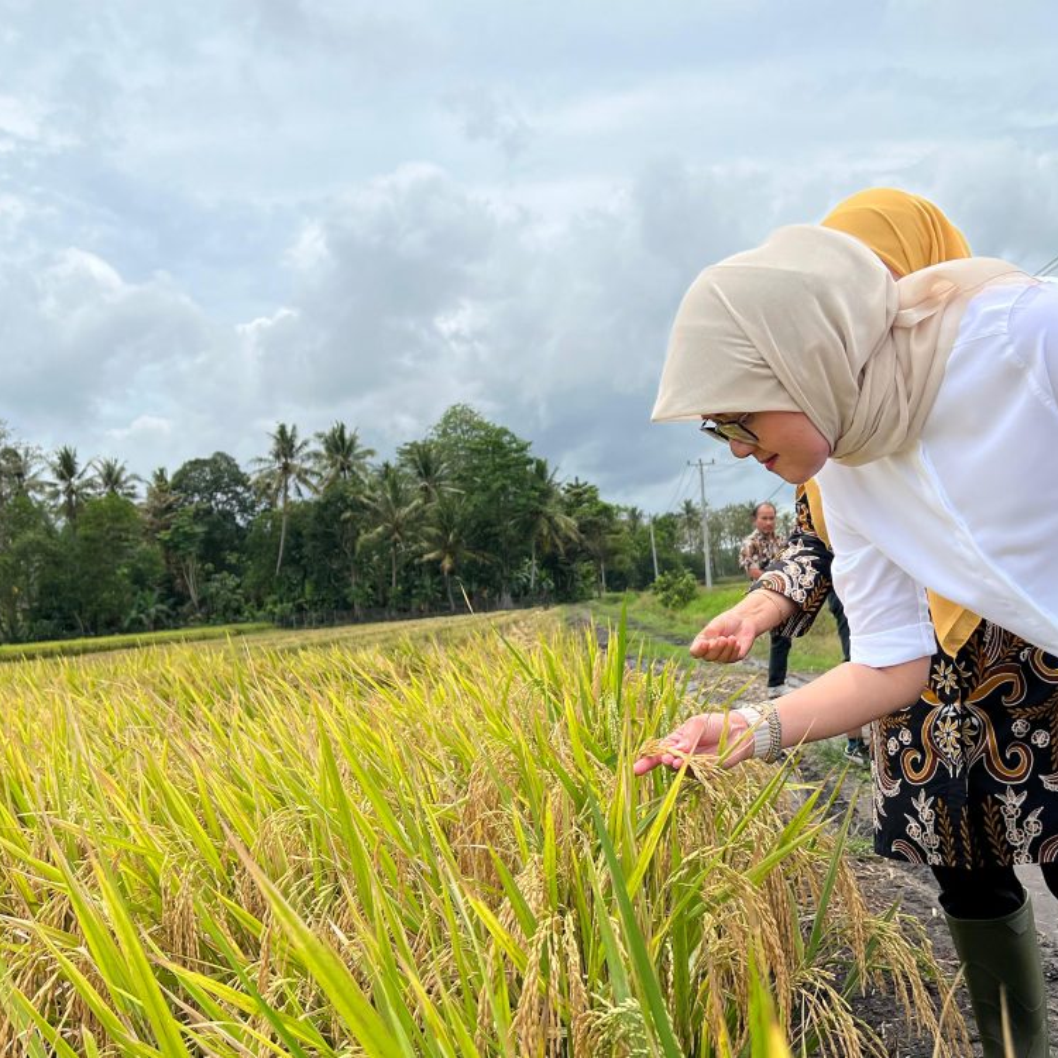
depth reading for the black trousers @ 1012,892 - 1.54 meters
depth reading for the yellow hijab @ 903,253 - 1.35 meters
